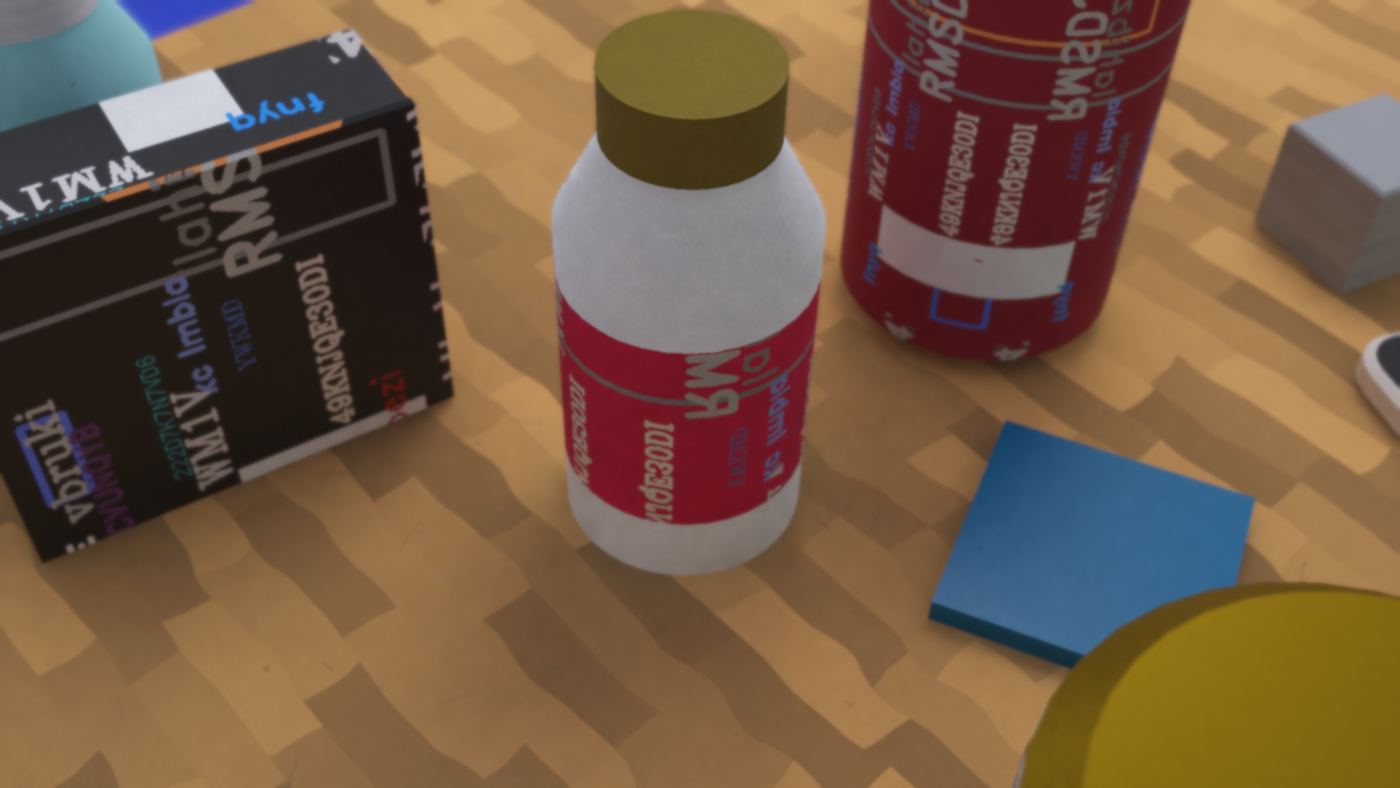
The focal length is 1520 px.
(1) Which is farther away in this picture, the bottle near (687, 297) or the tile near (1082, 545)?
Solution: the tile
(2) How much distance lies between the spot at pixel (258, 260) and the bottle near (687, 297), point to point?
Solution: 8.2cm
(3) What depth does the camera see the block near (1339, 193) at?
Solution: 33.7cm
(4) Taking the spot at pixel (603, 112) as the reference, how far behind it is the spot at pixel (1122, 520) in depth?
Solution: 6.0cm
